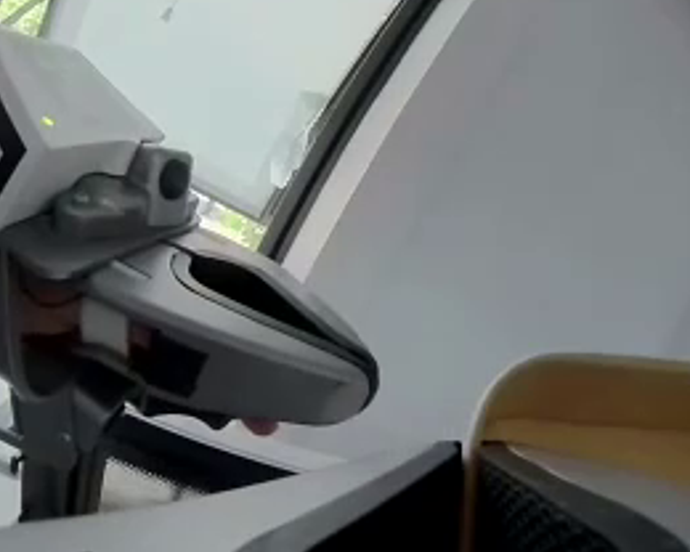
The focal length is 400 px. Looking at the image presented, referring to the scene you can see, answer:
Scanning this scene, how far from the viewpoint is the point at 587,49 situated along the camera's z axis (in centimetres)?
59.8

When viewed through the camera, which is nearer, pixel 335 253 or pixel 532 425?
pixel 532 425

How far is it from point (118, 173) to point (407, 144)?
494 mm

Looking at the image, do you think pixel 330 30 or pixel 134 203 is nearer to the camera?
pixel 134 203

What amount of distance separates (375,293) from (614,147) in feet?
1.923

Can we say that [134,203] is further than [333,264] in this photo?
No

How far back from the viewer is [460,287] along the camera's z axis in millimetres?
697

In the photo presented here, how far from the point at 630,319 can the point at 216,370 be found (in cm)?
104.1

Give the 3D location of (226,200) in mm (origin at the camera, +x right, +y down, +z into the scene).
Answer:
(-332, -205, 1134)

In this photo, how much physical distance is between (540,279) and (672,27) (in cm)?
69.4

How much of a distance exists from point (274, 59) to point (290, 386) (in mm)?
1017

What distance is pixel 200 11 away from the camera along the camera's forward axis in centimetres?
88.5

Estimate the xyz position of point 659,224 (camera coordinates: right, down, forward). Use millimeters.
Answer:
(757, -123, 768)

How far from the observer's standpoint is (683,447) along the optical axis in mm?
111

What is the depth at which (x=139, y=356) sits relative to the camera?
0.130m

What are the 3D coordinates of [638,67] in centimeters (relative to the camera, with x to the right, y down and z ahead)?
(60.1, -45.4, 63.0)

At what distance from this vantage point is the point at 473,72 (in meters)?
0.561

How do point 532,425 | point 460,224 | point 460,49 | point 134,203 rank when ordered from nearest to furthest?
point 532,425 < point 134,203 < point 460,49 < point 460,224

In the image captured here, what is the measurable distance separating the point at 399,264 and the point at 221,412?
53.8 centimetres

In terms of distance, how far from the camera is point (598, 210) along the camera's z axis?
71.6cm

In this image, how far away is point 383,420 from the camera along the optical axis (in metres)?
0.751

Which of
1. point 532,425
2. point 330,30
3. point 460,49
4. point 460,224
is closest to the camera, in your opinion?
point 532,425

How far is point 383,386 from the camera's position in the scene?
72.5 cm
